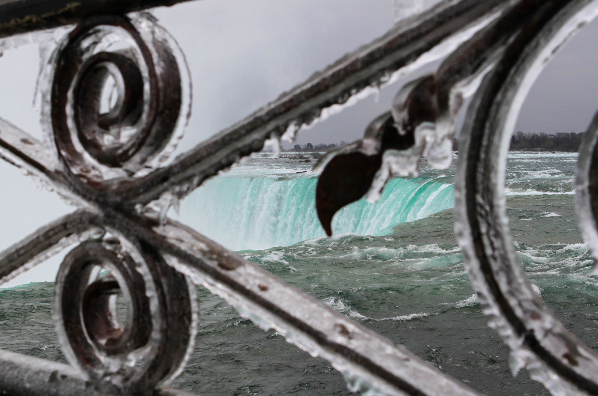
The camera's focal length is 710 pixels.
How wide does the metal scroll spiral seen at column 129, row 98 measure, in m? 0.101 metres.
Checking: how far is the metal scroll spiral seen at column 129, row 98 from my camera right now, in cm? 51.8 centimetres.
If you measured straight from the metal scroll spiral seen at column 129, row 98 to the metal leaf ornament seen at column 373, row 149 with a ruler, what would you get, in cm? 18.2 centimetres.
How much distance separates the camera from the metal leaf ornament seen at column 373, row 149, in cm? 49.2 centimetres.
